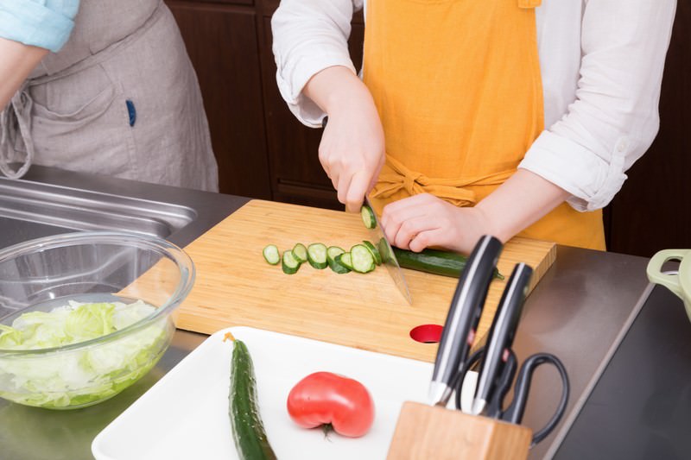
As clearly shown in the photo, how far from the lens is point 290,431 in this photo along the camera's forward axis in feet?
3.13

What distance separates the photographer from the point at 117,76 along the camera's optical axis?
1.92 metres

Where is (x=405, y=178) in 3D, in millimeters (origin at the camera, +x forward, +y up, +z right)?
(1519, 94, 109)

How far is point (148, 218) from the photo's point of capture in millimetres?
1562

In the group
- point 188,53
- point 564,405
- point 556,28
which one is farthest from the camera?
point 188,53

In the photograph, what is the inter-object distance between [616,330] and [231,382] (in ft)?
1.73

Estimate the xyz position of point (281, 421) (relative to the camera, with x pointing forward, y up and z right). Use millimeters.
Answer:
(971, -223, -75)

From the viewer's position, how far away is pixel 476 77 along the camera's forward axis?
1428 mm

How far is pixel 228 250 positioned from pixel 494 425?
34.0 inches

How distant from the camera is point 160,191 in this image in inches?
64.3

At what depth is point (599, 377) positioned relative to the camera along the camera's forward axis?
1.03 metres

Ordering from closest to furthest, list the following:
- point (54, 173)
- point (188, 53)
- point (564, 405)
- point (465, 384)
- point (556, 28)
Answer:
point (564, 405), point (465, 384), point (556, 28), point (54, 173), point (188, 53)

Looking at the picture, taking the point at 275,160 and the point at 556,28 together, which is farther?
the point at 275,160

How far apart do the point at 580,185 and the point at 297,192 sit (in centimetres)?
204

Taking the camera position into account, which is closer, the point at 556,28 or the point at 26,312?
the point at 26,312

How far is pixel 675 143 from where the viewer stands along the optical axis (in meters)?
2.48

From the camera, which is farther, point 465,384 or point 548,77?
point 548,77

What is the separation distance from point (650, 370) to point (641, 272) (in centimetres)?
28

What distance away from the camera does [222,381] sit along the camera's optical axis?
3.39 feet

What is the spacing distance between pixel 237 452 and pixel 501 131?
773 millimetres

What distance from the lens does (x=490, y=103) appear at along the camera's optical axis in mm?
1431

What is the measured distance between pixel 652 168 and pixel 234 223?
156 centimetres

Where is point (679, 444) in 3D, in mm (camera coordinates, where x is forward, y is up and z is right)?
(909, -234, 363)
